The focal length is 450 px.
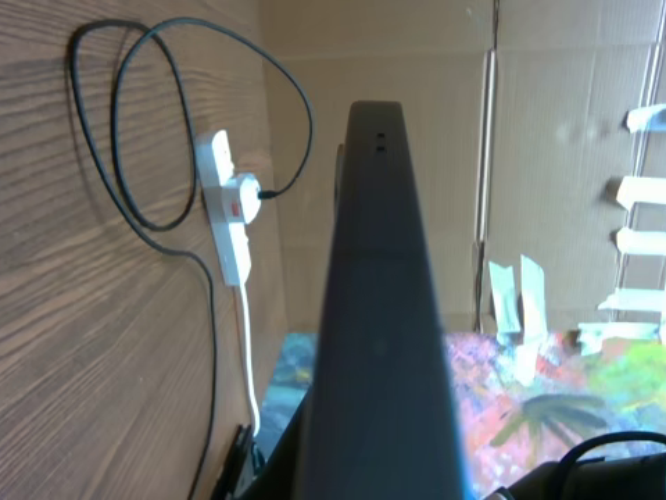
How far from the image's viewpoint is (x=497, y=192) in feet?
3.062

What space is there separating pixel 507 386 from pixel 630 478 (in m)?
0.950

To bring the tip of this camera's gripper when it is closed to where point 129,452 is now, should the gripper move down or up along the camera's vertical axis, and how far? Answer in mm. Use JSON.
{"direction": "down", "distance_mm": 131}

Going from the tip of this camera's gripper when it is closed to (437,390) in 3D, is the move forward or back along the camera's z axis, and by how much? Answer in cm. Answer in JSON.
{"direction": "back", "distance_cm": 3.9}

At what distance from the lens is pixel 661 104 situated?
0.852 meters

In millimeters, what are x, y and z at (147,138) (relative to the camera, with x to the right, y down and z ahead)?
(-168, -102, 412)

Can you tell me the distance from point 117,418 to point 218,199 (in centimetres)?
27.5

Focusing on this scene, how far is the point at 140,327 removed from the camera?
1.291ft

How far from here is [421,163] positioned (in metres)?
0.924

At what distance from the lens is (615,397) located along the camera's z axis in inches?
42.53

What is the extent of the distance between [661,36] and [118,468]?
106.5 centimetres

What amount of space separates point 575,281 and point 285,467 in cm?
107.1

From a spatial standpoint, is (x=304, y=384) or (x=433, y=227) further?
(x=304, y=384)

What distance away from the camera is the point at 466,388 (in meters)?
1.104

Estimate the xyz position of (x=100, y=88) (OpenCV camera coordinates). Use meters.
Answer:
(-0.176, -0.122, 0.342)

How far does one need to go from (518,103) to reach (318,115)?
39.4cm

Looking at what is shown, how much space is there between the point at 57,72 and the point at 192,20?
0.241 m

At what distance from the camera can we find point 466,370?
42.82 inches

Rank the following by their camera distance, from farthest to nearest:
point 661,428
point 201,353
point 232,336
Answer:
point 661,428
point 232,336
point 201,353

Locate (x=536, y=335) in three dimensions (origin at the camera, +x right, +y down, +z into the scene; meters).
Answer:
(0.475, 0.199, 1.040)

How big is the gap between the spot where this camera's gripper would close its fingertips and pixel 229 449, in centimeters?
58.6

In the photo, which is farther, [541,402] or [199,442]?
[541,402]

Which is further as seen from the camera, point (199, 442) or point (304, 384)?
point (304, 384)

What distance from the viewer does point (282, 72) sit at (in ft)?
2.905

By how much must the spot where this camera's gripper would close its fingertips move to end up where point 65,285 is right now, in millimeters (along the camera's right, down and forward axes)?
(-176, -11, 203)

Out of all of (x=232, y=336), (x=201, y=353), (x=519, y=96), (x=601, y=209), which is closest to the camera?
(x=201, y=353)

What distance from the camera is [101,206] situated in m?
0.340
